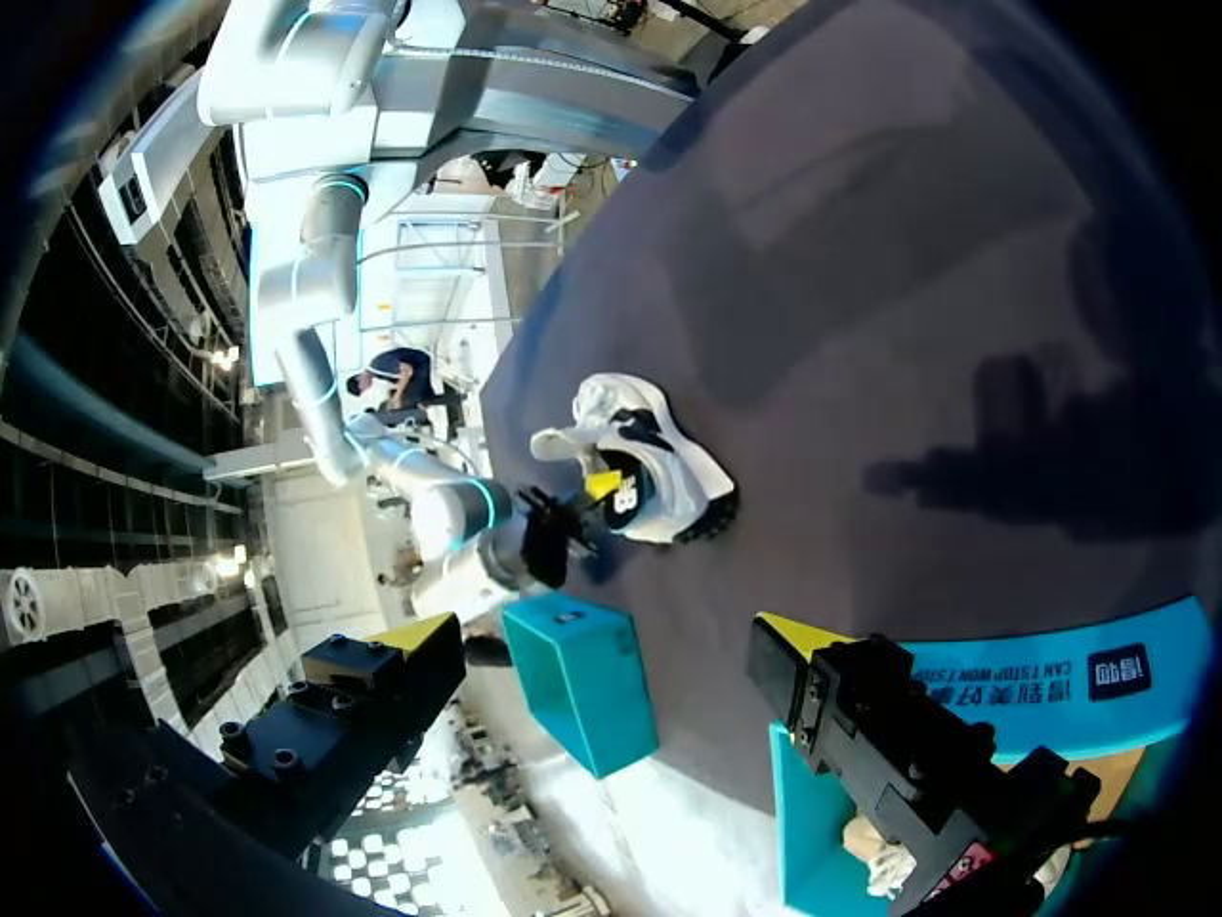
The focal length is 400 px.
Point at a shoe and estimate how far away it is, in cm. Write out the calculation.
Location: (640, 469)
Edges: (600, 509), (679, 428)
Size in the image = sqrt((679 - 600)^2 + (509 - 428)^2) = 113 px
Actual size ≈ 13.4 cm
Depth = focal length * actual size / size in the image = 400 * 13.4 / 113 = 47.4 cm
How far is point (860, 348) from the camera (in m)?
0.279
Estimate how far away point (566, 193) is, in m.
2.084
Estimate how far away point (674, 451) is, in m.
0.449
